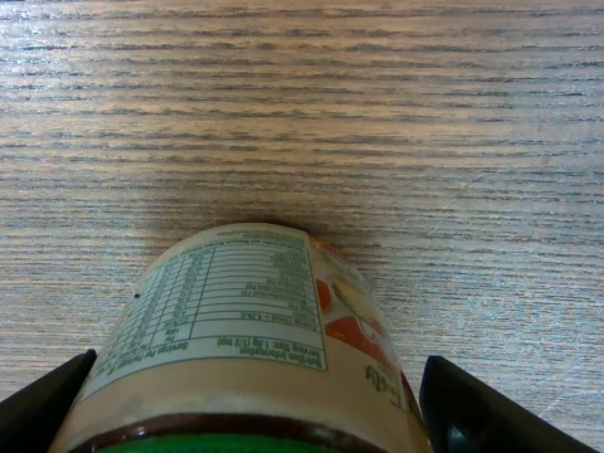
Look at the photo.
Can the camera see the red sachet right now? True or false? false
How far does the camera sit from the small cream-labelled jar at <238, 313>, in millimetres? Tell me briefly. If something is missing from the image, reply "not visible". It's about 71 mm away.
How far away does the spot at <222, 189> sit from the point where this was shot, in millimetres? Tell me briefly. About 99 mm from the camera.
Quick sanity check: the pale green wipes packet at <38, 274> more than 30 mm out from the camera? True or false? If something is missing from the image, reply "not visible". not visible
